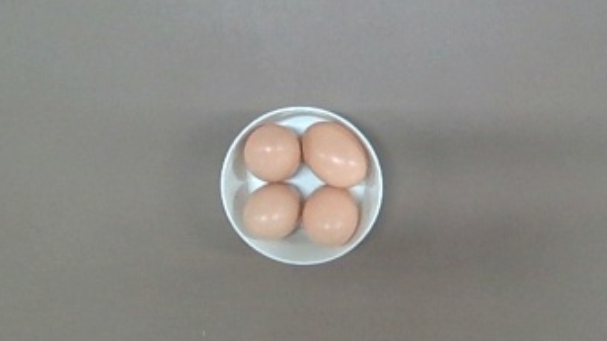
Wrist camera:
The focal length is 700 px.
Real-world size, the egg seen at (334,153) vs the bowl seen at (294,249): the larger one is the bowl.
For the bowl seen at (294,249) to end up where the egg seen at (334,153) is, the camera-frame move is 31 mm to the right, 74 mm up and 22 mm back.
